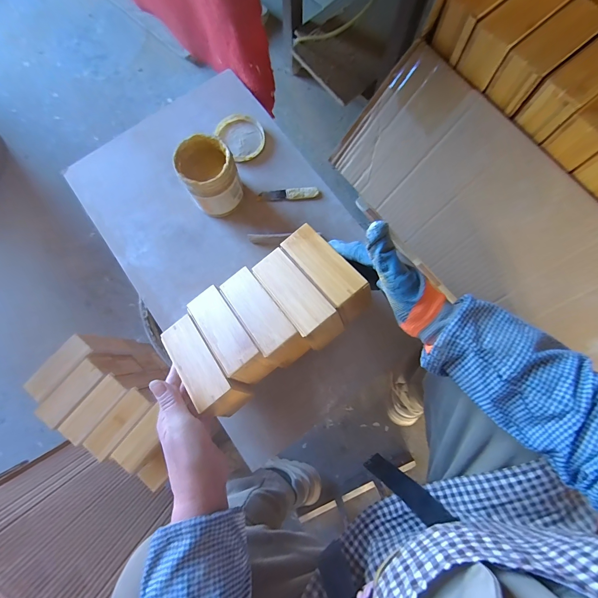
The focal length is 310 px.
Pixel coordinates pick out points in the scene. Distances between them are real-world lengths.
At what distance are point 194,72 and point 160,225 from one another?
2.818ft

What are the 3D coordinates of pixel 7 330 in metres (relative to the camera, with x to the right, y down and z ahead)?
(-0.861, 0.092, 0.923)

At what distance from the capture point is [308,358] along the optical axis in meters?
0.47

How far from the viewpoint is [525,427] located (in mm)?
311

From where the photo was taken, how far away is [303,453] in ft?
2.70

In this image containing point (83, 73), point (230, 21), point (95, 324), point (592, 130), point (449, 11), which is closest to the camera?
point (592, 130)

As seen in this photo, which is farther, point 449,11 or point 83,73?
point 83,73

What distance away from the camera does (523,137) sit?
39.5 centimetres

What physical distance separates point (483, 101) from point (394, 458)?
78.0 centimetres

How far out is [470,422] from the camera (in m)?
0.39

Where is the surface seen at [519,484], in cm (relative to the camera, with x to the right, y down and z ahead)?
(25.6, 21.5, 36.3)

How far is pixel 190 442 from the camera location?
0.32 m

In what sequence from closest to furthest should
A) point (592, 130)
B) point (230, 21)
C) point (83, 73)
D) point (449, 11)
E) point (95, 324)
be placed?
1. point (592, 130)
2. point (449, 11)
3. point (230, 21)
4. point (95, 324)
5. point (83, 73)

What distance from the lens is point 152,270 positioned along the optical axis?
0.52 metres

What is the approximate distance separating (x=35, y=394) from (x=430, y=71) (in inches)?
32.13

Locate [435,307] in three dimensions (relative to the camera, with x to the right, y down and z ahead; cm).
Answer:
(14.0, 0.8, 32.0)

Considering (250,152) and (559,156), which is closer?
(559,156)

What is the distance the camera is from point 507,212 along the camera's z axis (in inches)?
17.09

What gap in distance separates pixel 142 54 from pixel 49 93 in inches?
13.29

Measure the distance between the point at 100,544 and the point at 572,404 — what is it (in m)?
0.73

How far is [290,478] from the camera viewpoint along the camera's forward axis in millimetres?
698

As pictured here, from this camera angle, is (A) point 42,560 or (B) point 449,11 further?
(A) point 42,560

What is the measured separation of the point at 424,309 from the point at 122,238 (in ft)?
1.59
